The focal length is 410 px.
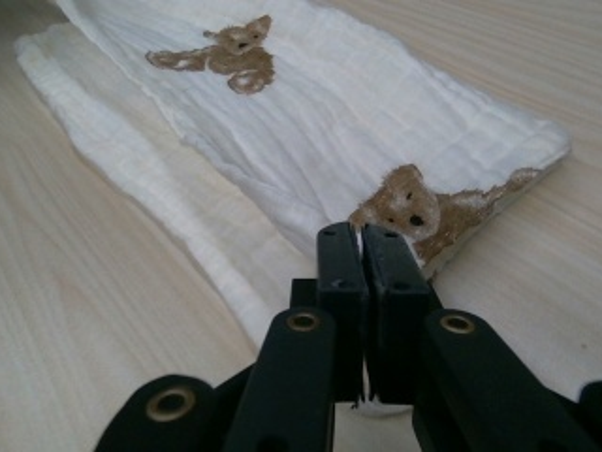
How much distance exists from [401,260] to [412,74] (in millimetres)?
143

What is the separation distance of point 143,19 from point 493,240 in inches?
10.01

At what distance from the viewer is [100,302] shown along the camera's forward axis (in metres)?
0.161

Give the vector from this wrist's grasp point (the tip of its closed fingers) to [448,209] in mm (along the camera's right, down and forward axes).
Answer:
(43, -13, 40)

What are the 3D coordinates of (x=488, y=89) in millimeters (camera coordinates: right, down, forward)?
(90, -66, 193)

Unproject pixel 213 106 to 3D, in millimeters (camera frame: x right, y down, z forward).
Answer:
(-44, -60, 207)

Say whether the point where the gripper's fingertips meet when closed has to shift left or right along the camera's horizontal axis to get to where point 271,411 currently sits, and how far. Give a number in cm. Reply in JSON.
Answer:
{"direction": "left", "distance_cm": 1.7}

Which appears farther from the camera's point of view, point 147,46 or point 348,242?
point 147,46

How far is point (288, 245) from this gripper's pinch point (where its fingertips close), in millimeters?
53

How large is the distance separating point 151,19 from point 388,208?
213mm

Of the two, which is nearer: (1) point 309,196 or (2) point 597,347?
(2) point 597,347

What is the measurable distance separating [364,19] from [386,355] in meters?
0.220

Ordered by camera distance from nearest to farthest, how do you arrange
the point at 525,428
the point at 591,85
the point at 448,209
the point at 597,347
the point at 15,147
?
the point at 525,428 → the point at 597,347 → the point at 448,209 → the point at 591,85 → the point at 15,147

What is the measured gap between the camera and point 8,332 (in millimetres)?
161

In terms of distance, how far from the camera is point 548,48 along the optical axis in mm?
204

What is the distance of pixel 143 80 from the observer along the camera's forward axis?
0.225 metres

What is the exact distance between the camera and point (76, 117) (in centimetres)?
22.6

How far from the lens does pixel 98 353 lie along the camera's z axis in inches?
5.90

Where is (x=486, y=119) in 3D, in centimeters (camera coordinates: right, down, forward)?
(8.2, -4.7, 17.6)

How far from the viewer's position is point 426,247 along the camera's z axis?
137 mm

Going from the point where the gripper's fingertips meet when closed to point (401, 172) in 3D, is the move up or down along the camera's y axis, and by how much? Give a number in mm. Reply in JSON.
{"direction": "up", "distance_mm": 29}

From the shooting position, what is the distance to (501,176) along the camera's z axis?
159 millimetres

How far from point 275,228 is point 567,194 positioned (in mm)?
116

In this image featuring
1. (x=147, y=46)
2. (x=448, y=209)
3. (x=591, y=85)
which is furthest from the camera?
(x=147, y=46)

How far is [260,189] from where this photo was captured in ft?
0.559

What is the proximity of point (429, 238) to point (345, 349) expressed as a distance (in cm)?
7.6

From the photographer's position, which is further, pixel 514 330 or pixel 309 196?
pixel 309 196
